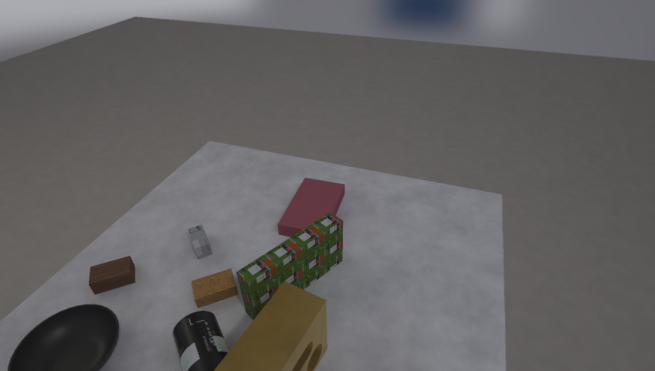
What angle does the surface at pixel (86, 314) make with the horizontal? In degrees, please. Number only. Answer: 55
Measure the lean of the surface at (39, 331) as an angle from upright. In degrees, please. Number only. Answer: 27
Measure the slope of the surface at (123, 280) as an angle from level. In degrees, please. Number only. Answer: 90
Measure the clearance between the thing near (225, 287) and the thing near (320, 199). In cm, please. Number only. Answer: 13.3
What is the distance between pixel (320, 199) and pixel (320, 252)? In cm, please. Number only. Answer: 19.6
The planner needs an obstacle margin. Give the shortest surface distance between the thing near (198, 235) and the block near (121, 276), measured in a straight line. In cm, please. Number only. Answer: 11.1
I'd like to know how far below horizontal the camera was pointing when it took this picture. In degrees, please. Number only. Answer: 37
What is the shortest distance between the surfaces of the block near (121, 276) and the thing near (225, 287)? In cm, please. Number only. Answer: 11.5
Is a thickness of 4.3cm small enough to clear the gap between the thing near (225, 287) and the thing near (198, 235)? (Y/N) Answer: Y.
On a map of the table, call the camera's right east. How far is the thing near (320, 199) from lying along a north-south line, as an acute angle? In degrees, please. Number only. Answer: 17
